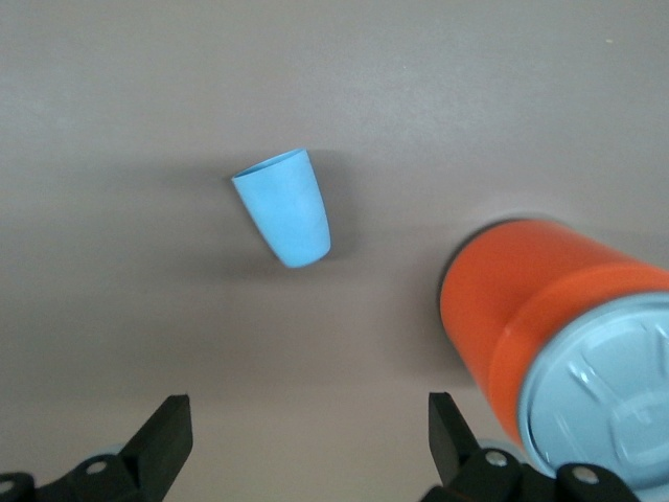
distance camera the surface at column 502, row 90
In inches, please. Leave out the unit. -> 16.0
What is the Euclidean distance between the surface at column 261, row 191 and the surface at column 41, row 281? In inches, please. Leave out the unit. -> 12.3
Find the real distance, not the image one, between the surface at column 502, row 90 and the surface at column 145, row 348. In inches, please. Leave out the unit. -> 19.7
